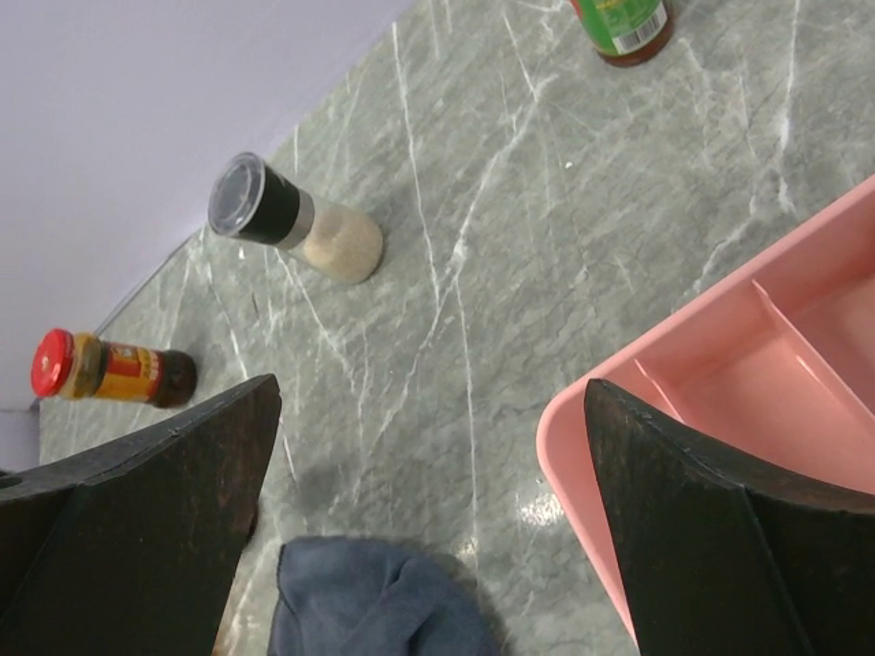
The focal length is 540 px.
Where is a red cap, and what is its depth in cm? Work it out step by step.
Location: (52, 358)
Endpoints: (43, 397), (60, 329)
Apparent size = sqrt((60 - 43)^2 + (397 - 329)^2) = 70 px
Physical size ≈ 6.4 cm
Depth = focal length * physical size / apparent size = 540 * 6.4 / 70 = 49.4 cm
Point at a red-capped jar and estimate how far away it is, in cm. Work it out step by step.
Location: (79, 365)
Endpoints: (112, 397), (117, 343)
Apparent size = sqrt((117 - 112)^2 + (397 - 343)^2) = 54 px
Physical size ≈ 5.4 cm
Depth = focal length * physical size / apparent size = 540 * 5.4 / 54 = 54.0 cm
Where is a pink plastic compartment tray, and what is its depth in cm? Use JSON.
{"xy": [763, 365], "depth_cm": 28.1}
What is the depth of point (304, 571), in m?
0.416
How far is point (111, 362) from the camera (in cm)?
51.7
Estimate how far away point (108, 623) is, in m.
0.079
